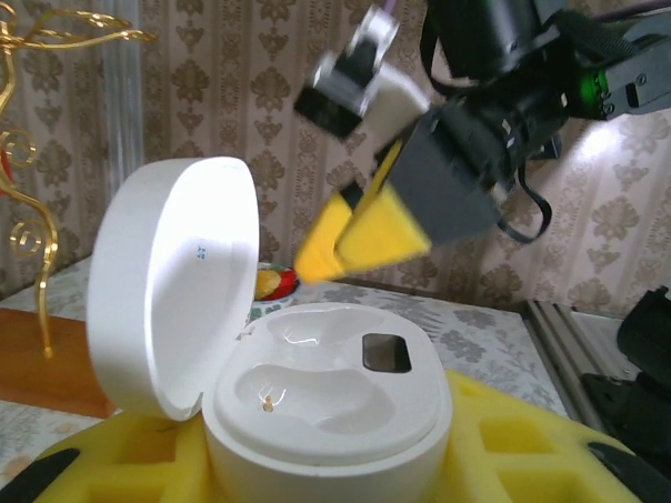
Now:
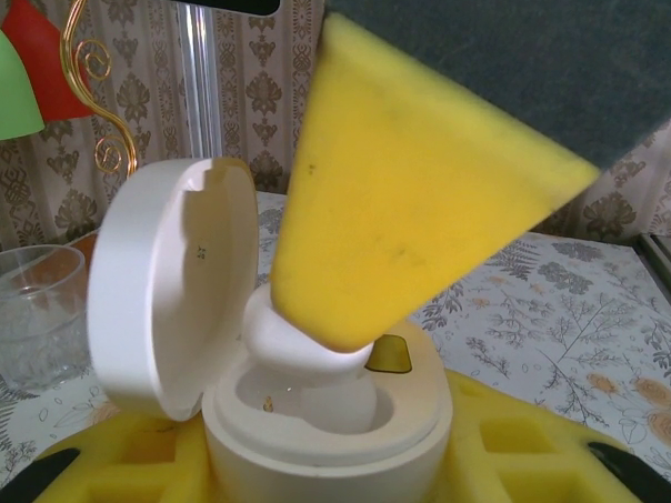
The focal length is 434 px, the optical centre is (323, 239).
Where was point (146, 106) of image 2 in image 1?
[67, 170]
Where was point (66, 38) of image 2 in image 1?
out of view
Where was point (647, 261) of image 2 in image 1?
[530, 325]
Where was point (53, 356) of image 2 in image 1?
out of view
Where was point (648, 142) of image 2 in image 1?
[528, 223]
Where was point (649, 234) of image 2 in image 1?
[533, 300]
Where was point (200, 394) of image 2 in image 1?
moved
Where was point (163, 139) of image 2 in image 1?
[84, 202]
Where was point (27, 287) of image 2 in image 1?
out of view
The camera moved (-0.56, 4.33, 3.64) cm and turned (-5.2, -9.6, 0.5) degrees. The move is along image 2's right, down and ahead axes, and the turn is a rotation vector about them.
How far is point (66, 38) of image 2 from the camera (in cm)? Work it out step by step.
In image 1: out of view, so can't triangulate
Estimated depth ~ 34.9 cm
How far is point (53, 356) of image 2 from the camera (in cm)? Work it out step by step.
In image 1: out of view, so can't triangulate
Estimated depth ~ 32.5 cm
